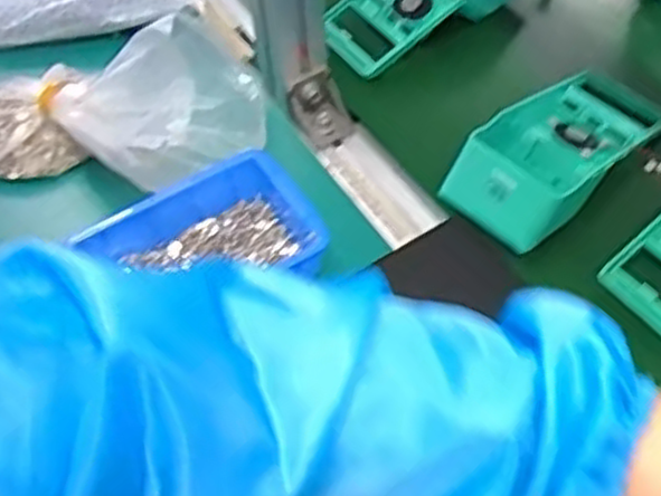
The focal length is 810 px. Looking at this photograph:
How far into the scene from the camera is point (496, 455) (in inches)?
11.39

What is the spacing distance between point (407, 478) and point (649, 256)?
12.38 inches

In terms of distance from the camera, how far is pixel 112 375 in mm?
249

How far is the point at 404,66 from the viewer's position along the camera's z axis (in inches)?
26.74

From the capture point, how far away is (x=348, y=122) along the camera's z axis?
0.634 meters

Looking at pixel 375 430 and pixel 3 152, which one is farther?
pixel 3 152

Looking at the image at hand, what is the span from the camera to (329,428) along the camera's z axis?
0.285m

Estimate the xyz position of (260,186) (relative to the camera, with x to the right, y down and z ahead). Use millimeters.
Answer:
(-49, -44, 572)

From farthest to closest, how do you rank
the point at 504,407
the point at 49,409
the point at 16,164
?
the point at 16,164
the point at 504,407
the point at 49,409

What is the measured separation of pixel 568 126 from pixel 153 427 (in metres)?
0.437

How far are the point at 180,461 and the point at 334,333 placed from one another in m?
0.068

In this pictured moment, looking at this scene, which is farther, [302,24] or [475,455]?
[302,24]

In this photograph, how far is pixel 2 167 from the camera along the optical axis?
60.6cm

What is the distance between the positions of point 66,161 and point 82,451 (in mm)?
406

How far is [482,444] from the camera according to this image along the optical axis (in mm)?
289

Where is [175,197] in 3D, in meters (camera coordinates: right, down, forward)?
(-0.102, -0.034, 0.541)

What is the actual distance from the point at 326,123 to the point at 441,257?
0.152 meters

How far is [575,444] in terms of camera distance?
28.5 cm

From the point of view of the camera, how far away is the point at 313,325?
0.299 metres

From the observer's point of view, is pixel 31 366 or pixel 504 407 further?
pixel 504 407

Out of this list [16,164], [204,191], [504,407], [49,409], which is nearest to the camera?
[49,409]

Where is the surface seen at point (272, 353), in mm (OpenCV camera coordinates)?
(-21, 37, 292)

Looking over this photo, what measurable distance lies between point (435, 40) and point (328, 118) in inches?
5.33
